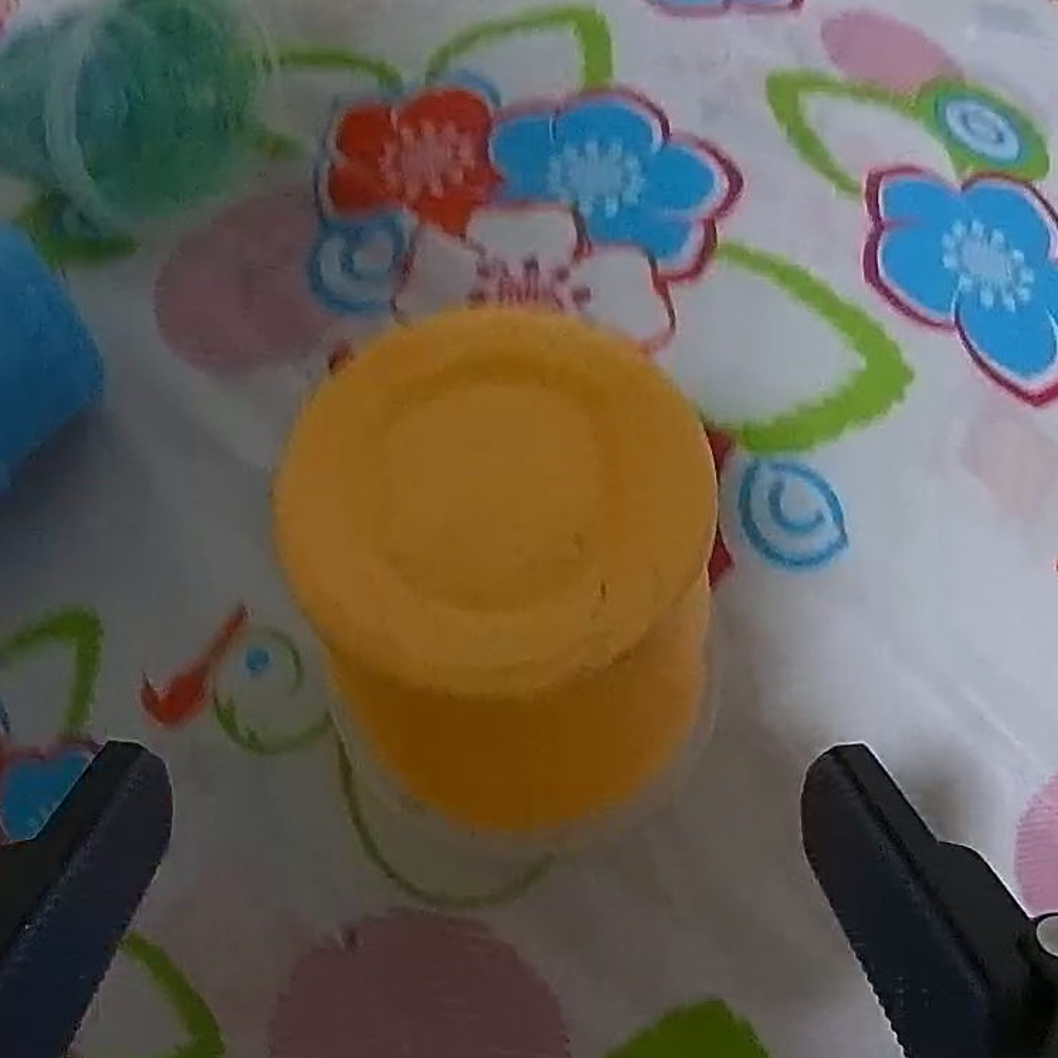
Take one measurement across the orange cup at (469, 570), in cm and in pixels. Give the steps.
Real span ≈ 4.8 cm
Edge pixels: (282, 558), (707, 586)
Span in pixels = √((707 - 282)² + (586 - 558)²) = 426 px
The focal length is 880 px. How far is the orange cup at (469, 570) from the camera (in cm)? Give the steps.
Depth = focal length · real span / span in pixels = 880 · 4.8 / 426 = 9.9 cm
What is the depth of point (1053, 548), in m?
0.173
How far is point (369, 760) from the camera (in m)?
0.168
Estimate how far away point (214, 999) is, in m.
0.148
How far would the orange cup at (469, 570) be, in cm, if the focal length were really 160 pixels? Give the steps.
Depth = focal length · real span / span in pixels = 160 · 4.8 / 426 = 1.8 cm
